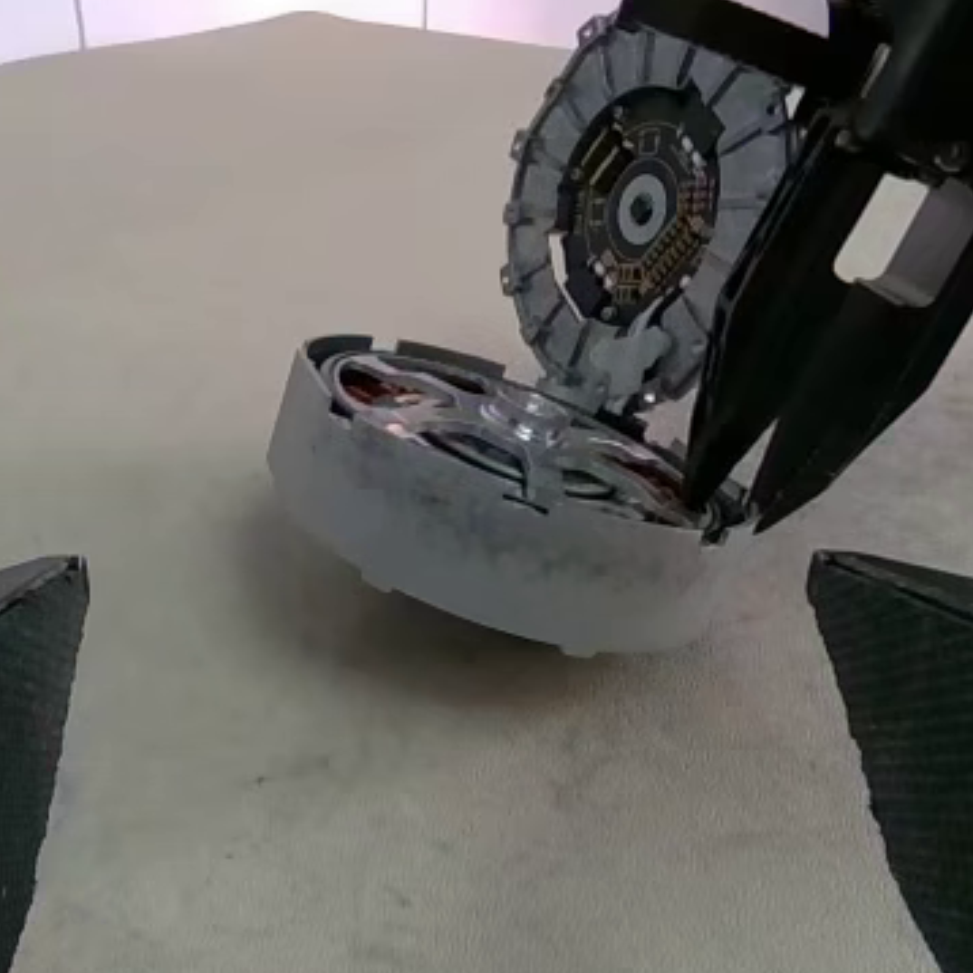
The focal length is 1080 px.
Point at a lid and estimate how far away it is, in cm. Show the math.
Location: (650, 156)
Edges: (550, 388), (695, 48)
Size in the image = sqrt((695 - 550)^2 + (388 - 48)^2) = 370 px
True size ≈ 7.6 cm
Depth = focal length * true size / size in the image = 1080 * 7.6 / 370 = 22.2 cm
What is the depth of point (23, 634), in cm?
8.6
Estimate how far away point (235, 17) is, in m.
0.830
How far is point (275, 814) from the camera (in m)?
0.176
